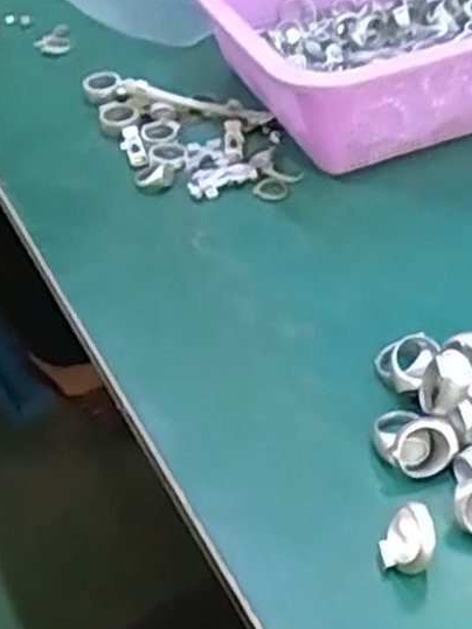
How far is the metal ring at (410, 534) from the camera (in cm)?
33.6
